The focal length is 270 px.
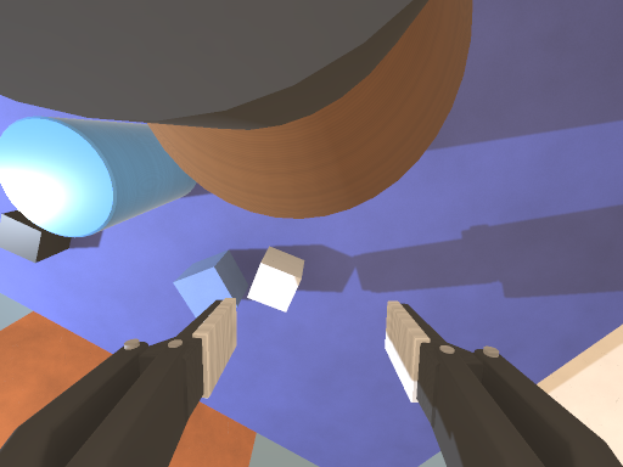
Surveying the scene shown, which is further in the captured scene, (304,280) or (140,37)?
(304,280)

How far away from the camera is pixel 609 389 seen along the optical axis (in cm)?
39.3

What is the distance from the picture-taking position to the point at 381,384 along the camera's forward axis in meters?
0.227

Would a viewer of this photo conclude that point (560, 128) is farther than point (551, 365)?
No

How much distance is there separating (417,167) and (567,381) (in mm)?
520

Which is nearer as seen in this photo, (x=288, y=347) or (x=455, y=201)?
(x=455, y=201)

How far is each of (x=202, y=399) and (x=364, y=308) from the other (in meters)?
0.170

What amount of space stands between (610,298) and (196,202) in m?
0.295

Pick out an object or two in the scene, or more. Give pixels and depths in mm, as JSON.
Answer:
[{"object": "cube", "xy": [29, 237], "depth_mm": 169}, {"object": "cylinder", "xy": [87, 173], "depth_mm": 102}, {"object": "bottle", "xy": [247, 67], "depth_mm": 9}, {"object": "block", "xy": [276, 279], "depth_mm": 168}]

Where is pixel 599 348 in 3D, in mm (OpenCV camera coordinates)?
(454, 182, 429)

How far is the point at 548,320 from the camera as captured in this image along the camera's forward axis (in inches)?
7.85

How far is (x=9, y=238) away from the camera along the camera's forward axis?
17.0 cm

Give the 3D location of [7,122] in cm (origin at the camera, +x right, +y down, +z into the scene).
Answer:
(-19.0, -7.0, 17.0)

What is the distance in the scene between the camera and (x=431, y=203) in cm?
17.5

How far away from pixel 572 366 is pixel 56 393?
863 mm

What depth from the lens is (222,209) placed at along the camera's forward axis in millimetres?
183

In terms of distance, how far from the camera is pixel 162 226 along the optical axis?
0.189 metres

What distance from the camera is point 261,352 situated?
0.728ft
